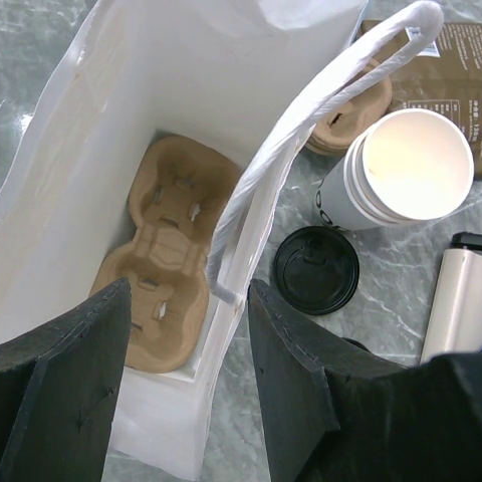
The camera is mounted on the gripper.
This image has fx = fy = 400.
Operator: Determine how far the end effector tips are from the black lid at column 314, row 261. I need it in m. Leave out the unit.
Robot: 0.295
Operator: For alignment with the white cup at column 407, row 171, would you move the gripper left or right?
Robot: right
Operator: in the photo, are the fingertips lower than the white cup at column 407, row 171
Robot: yes
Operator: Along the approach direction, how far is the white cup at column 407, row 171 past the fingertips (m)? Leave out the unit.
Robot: 0.151
